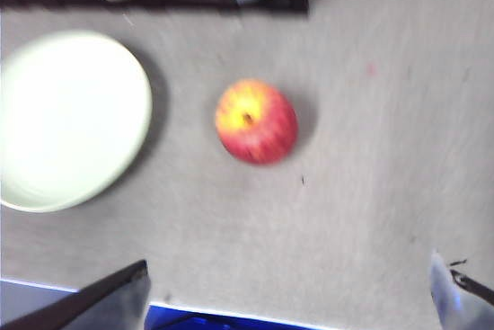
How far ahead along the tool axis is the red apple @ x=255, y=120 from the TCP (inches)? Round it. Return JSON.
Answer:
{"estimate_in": 9}
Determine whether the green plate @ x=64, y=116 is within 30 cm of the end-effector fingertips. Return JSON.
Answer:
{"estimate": false}
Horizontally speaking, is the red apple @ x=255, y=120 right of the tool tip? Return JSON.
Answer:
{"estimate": false}
